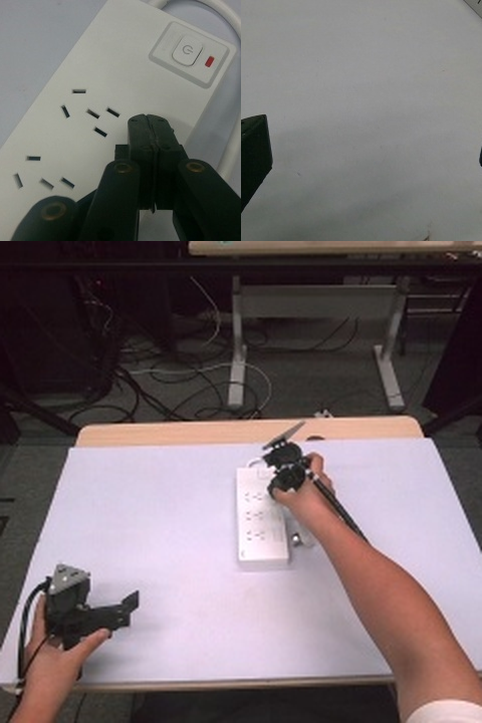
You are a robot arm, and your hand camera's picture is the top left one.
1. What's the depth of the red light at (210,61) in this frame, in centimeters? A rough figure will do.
Looks like 12 cm.
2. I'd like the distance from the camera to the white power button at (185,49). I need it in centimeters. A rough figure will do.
Estimated at 12 cm.
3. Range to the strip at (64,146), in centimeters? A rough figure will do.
I'd estimate 12 cm.
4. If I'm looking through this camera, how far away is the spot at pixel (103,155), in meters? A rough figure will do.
Looks like 0.11 m.
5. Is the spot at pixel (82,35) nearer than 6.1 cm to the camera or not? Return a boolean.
False
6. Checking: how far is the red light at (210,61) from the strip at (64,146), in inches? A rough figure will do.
Roughly 4 in in a straight line.
